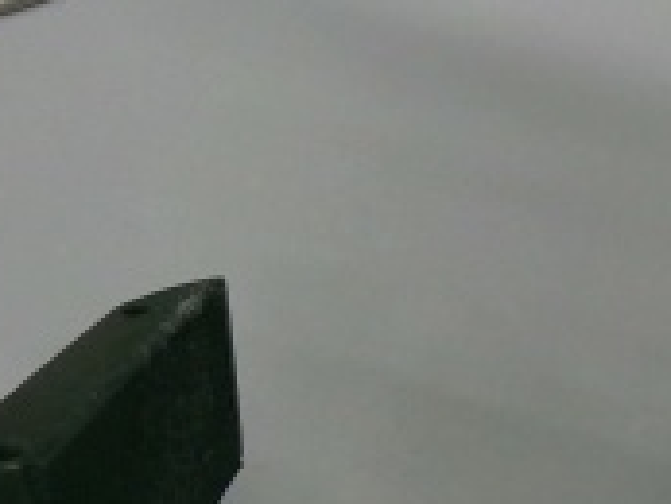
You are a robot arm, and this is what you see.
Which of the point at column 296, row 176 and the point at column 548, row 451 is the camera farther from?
the point at column 296, row 176
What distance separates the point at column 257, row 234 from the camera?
14.4 centimetres
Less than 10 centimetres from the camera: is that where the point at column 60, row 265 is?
no
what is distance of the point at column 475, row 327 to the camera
13.1 centimetres
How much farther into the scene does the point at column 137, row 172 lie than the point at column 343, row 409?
2.5 centimetres
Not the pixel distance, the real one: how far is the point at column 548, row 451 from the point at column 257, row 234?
5.9 centimetres
